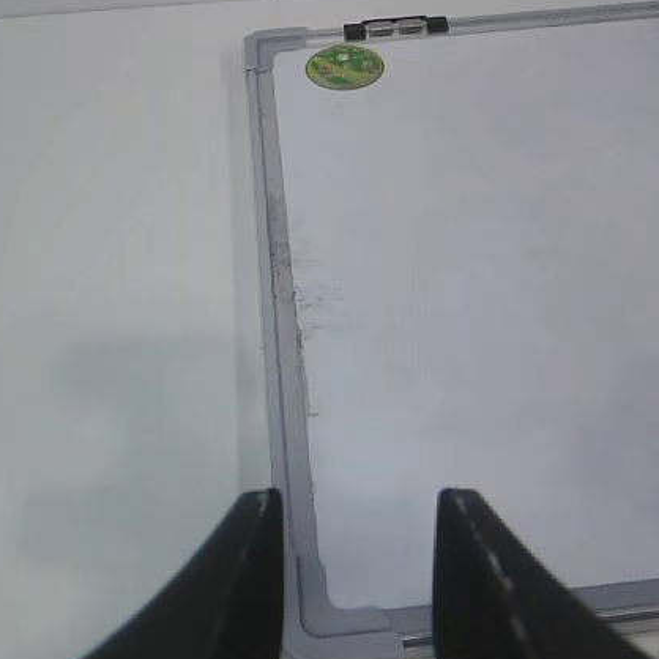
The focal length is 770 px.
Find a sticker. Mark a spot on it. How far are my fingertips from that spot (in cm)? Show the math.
Where the fingertips would meet: pixel (361, 570), depth ≈ 12.0 cm
Sticker: pixel (346, 67), depth ≈ 51.2 cm
Ahead = object depth - fingertip depth = 51.2 - 12.0 = 39.2 cm
Right of the fingertips ≈ -0.2 cm
Down from the fingertips ≈ -21.6 cm
Total distance = √(ahead² + right² + down²) = √(39.2² + (-0.2)² + (-21.6)²) = 44.8 cm
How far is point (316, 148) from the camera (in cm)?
46.3
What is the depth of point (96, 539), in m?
0.322
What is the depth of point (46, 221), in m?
0.437
